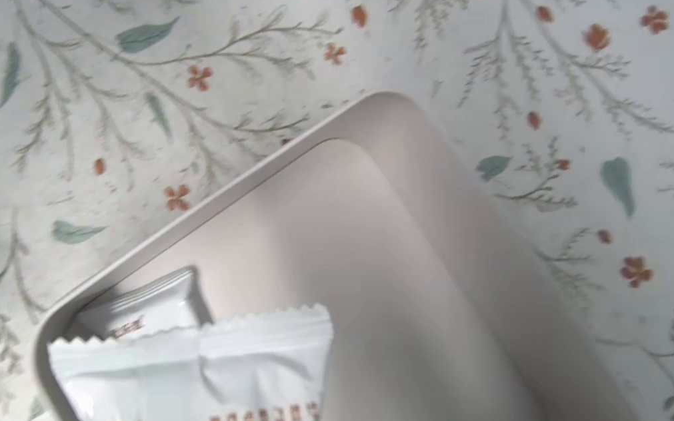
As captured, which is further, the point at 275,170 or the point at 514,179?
the point at 514,179

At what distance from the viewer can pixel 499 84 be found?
29.7 cm

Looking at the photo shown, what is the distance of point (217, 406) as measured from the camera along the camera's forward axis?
0.251ft

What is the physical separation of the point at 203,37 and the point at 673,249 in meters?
0.282

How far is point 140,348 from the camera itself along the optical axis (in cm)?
8.0

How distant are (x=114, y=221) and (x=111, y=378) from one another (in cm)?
14.6

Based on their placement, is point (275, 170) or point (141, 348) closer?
point (141, 348)

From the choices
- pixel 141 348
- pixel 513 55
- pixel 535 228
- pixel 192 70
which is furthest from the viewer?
pixel 513 55

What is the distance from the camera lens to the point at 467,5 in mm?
302

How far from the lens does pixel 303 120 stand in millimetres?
251

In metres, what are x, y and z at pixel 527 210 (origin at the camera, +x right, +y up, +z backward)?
(0.097, -0.002, -0.283)

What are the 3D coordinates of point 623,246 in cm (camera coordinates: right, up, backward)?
(14.9, -2.1, -29.8)

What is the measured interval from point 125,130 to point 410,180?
151 millimetres

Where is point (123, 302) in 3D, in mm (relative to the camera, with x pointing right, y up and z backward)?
(-99, -39, -188)

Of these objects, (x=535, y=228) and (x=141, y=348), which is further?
(x=535, y=228)

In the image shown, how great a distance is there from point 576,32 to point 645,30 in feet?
0.147

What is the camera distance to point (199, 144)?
229mm

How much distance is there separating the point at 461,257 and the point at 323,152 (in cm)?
8.7

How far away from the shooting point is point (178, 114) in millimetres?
228

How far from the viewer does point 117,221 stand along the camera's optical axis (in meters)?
0.205

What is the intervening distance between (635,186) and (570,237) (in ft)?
0.167

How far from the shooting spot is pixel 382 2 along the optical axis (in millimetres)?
284

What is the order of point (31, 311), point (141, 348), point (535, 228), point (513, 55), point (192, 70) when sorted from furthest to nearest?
point (513, 55) → point (535, 228) → point (192, 70) → point (31, 311) → point (141, 348)
